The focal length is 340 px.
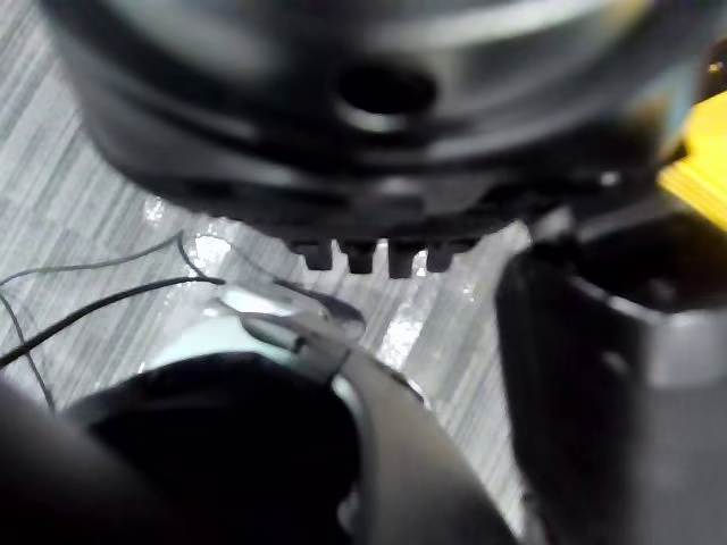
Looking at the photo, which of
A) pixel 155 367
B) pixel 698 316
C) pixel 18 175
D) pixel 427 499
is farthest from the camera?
pixel 18 175

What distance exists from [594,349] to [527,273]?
0.013 metres

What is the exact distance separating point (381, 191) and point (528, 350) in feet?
0.105

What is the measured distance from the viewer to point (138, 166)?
5.1 cm

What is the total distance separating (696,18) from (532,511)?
0.241ft

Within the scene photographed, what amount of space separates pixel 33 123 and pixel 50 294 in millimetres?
318

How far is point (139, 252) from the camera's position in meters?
0.642

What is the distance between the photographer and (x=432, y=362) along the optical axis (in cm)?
70.7

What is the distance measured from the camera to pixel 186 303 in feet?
2.159

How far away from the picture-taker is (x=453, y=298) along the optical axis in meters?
0.687

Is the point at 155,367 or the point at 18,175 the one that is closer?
the point at 155,367

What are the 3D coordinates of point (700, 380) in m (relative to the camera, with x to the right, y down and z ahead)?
(0.034, 0.010, 0.036)

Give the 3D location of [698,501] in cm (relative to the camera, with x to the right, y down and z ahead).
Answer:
(3.6, 2.4, 3.7)

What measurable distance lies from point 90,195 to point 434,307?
2.248 feet

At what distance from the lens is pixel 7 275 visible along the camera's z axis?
62.6cm

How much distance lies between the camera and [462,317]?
2.288 ft

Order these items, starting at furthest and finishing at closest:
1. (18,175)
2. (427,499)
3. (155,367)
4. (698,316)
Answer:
(18,175) > (155,367) > (427,499) > (698,316)

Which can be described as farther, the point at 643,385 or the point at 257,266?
the point at 257,266

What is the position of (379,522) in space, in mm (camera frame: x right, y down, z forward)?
(0, 41, 60)

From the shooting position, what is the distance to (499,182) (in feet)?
0.151

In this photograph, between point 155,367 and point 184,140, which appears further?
point 155,367

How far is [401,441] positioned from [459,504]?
1.8cm

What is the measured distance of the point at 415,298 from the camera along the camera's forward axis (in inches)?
26.68
